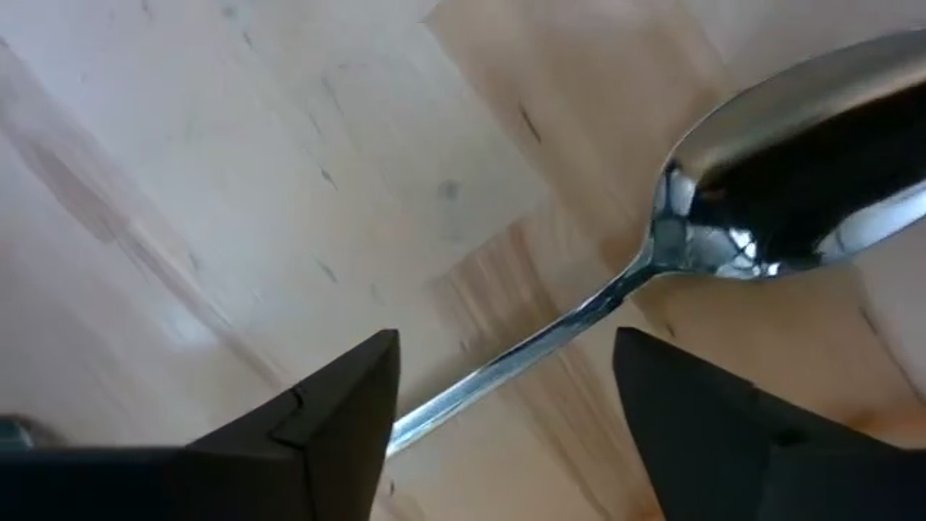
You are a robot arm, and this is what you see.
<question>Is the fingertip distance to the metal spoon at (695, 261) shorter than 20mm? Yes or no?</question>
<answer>No</answer>
